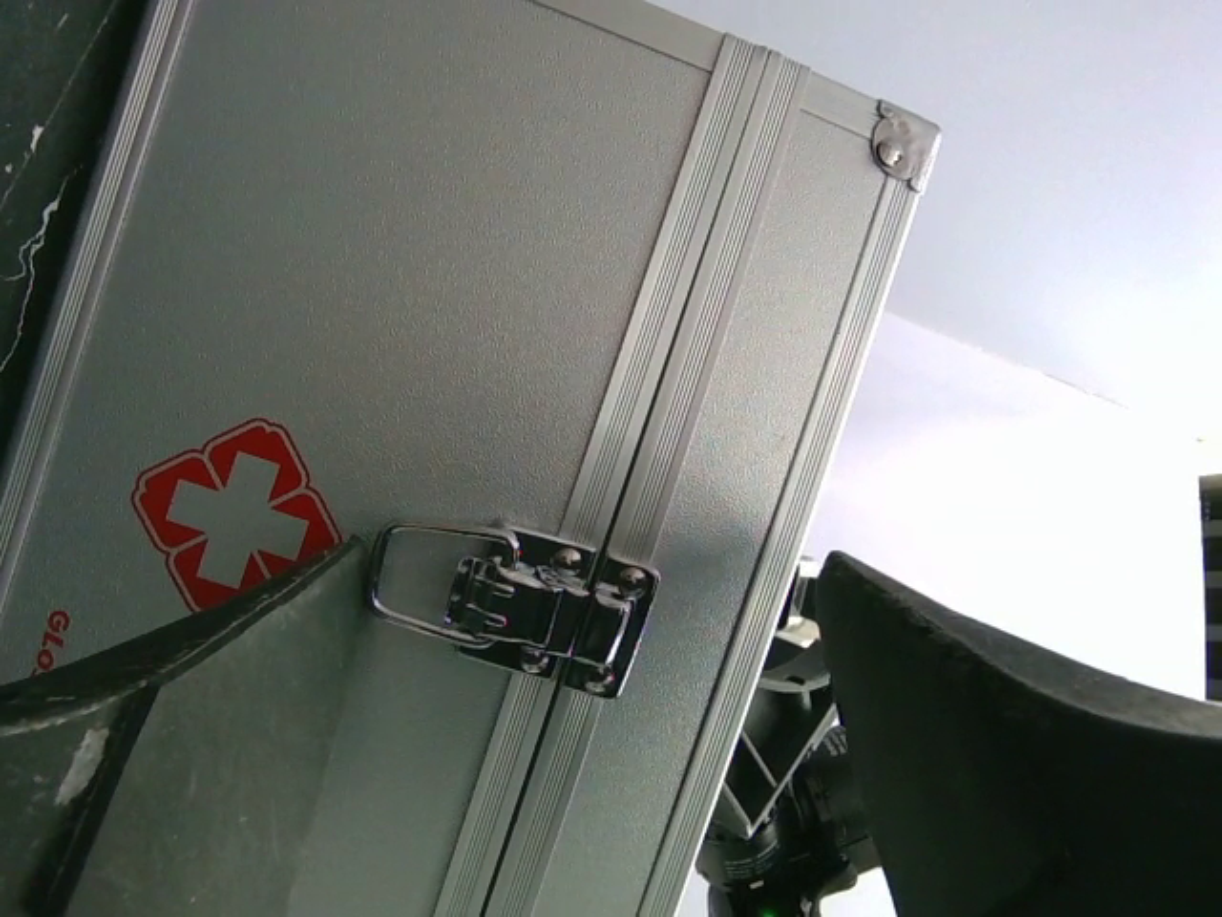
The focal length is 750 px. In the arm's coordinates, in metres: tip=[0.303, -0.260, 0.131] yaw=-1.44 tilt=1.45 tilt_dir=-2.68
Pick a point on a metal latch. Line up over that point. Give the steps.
Metal latch: at (541, 602)
Going straight down, the gripper lands at: (442, 515)
Error right in the picture ~ -0.006 m, after correcting for the viewing angle (in raw pixels, the point is right of the landing spot)
Error up in the picture ~ 0.010 m, after correcting for the viewing angle (in raw pixels, the point is below the landing spot)
Picture right, in the arm's axes = (cos(yaw), sin(yaw)) = (cos(-1.44), sin(-1.44)) = (0.130, -0.991)
Picture up, in the arm's axes = (-sin(yaw), cos(yaw)) = (0.991, 0.130)
Move = error right * picture right + error up * picture up = -0.006 * (0.130, -0.991) + 0.010 * (0.991, 0.130) = (0.009, 0.007) m
Target = tip + move = (0.303, -0.260) + (0.009, 0.007) = (0.312, -0.253) m
Distance to move = sqrt(0.009**2 + 0.007**2) = 0.011 m
Lined up already (within 0.02 m)? 0.011 < 0.02, so yes
